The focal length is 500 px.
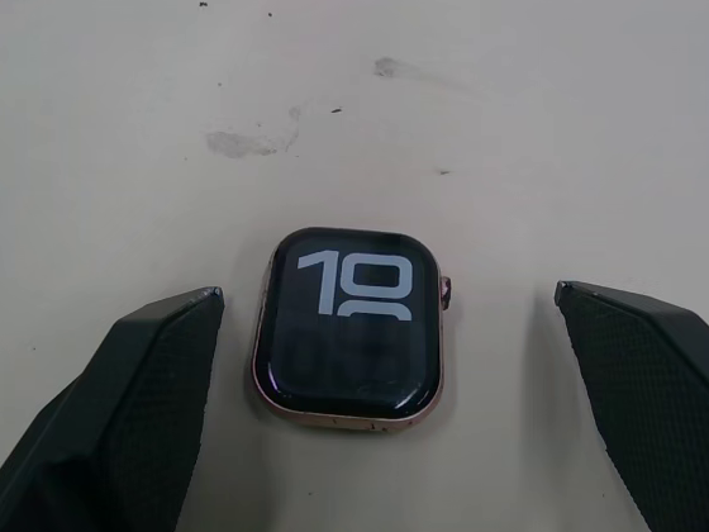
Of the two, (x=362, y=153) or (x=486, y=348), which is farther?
(x=362, y=153)

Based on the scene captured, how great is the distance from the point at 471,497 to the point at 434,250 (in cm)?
5.4

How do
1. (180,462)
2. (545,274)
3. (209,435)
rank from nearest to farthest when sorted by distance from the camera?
(180,462) < (209,435) < (545,274)

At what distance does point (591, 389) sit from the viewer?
0.092 m

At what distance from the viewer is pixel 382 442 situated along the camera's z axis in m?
0.098

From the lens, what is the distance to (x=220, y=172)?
5.15 inches

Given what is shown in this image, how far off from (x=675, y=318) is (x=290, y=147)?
0.323ft

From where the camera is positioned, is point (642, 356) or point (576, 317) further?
point (576, 317)

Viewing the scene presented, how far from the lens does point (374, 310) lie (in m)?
0.097

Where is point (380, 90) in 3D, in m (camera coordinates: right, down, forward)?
(0.008, -0.053, 0.152)

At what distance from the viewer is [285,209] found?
126 millimetres

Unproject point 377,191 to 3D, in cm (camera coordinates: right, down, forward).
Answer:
(0.6, -1.9, 13.1)

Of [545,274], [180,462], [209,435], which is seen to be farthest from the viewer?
[545,274]

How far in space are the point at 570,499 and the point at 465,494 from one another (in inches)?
0.77

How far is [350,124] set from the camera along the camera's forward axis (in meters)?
0.143

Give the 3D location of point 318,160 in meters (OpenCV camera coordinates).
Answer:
(-0.010, -0.028, 0.135)

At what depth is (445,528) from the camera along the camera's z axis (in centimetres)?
9.1

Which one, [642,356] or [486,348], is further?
[486,348]

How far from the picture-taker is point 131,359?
0.065m

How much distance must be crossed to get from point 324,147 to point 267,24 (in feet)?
0.191

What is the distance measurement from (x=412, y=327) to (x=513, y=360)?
27mm

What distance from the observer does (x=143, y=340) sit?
68mm
